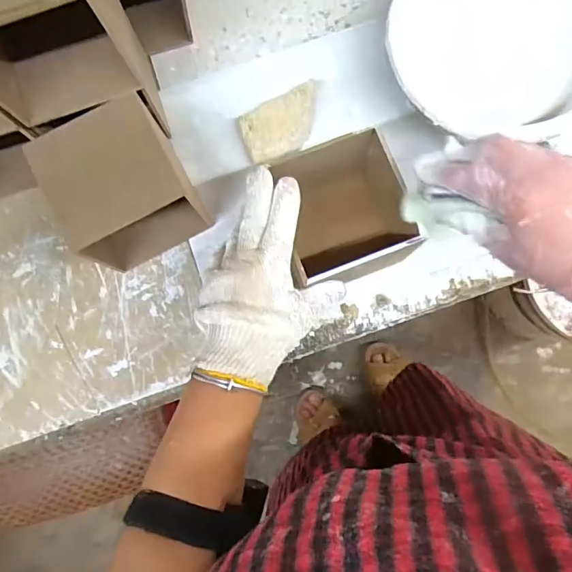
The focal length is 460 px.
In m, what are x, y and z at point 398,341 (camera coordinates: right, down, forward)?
(0.302, 0.150, 1.235)

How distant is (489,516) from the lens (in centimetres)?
18.0

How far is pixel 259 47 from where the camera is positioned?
0.542m

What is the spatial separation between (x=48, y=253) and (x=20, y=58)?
19.7 cm

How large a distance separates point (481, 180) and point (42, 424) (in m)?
0.476

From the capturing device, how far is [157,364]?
483 millimetres

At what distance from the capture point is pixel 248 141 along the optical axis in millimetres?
498

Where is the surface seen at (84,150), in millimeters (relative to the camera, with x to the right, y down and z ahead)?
(-171, -115, 389)

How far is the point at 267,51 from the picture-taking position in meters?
0.541

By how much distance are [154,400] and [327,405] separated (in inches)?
25.93

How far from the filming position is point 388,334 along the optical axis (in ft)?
4.097

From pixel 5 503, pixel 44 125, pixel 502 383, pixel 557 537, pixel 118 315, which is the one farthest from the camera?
pixel 502 383

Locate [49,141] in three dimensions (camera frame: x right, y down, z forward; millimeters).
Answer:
(-197, -120, 382)

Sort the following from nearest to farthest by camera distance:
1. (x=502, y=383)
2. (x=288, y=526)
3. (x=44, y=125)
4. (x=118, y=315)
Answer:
(x=288, y=526) < (x=44, y=125) < (x=118, y=315) < (x=502, y=383)

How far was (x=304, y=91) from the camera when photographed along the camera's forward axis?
494 millimetres

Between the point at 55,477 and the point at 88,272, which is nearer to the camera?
the point at 88,272

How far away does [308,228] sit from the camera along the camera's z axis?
1.564 ft

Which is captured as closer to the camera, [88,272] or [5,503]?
[88,272]

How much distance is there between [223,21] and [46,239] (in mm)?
327

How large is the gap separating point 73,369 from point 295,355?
0.781 ft

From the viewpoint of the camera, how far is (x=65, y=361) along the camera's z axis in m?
0.494

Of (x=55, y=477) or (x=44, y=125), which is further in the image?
(x=55, y=477)

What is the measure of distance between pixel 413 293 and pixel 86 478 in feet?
1.771
